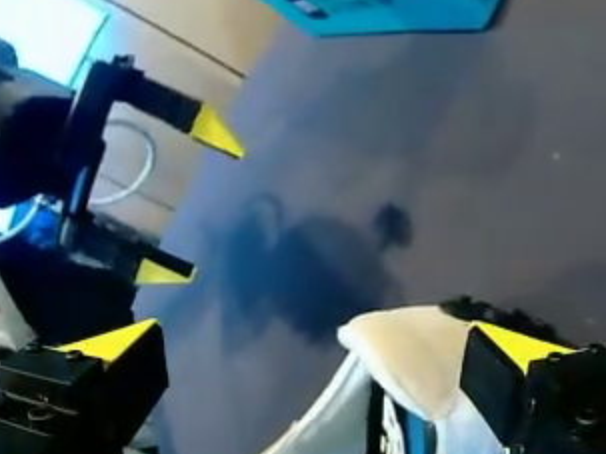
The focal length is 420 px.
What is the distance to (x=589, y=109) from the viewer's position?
0.697ft

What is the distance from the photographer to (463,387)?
0.11 m

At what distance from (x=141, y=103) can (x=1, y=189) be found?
0.10 meters

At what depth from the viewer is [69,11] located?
1.36 meters

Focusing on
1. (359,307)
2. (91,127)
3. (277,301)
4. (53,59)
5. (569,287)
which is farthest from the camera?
(53,59)

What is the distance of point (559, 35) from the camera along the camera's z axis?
0.800 ft

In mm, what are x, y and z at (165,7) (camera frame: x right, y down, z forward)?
(-638, -977, 1646)

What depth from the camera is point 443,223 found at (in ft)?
0.94

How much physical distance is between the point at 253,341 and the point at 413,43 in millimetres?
355

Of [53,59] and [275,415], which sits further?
[53,59]

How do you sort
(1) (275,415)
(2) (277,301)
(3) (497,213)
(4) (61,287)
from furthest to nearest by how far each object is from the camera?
(4) (61,287) > (2) (277,301) > (1) (275,415) > (3) (497,213)

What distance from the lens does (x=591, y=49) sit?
21.8 centimetres

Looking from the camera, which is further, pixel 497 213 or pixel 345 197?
pixel 345 197

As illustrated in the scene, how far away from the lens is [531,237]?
0.23 m

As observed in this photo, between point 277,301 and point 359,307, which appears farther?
point 277,301

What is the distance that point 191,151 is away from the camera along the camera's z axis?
1972 millimetres

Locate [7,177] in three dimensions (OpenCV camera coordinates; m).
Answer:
(-0.160, -0.022, 0.186)

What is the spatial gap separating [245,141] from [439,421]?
0.61m

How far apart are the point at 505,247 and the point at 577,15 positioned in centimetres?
18.2

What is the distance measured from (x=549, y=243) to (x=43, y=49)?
5.935ft

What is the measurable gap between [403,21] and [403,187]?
18.4 centimetres

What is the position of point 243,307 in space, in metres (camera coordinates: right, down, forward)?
(-0.070, 0.094, 0.483)

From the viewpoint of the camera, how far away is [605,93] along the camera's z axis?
0.20 metres
